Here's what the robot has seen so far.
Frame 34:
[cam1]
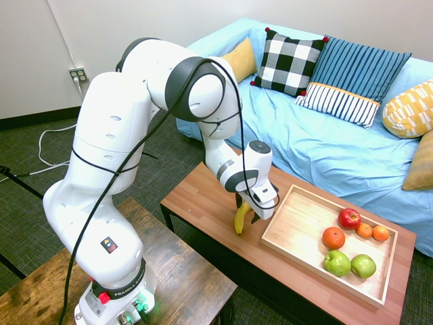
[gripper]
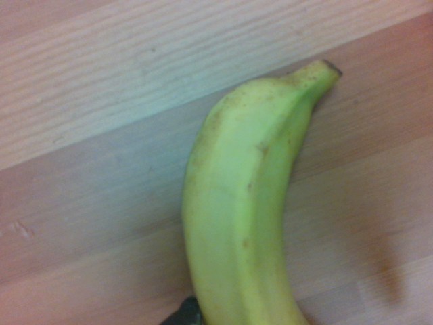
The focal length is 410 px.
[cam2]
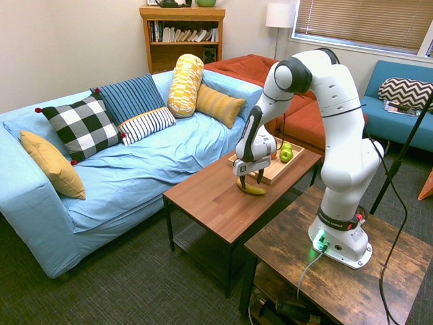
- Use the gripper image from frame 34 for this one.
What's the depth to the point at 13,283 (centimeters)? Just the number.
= 13.7
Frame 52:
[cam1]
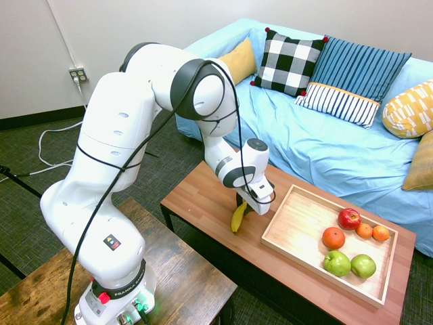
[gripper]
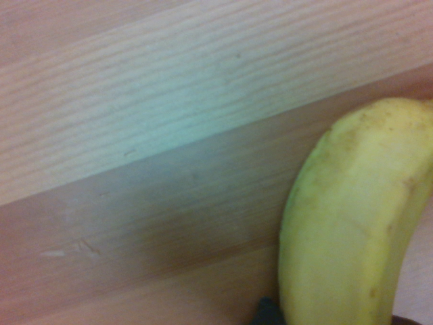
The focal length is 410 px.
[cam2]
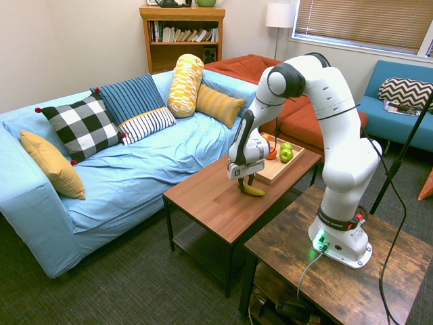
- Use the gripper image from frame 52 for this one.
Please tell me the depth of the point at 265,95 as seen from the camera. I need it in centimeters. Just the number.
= 11.9
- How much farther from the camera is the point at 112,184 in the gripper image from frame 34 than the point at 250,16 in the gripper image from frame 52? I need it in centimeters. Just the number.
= 2.2
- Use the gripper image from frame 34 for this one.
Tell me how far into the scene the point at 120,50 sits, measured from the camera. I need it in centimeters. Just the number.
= 13.4
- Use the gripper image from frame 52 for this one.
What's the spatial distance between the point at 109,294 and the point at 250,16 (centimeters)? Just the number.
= 9.3
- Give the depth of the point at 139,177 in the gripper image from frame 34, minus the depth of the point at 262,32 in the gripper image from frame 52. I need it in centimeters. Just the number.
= 2.2
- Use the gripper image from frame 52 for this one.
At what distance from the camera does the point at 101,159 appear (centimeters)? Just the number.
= 12.2
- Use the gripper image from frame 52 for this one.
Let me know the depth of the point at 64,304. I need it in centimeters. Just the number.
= 12.8
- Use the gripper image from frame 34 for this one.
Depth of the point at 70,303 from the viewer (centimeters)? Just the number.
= 13.8
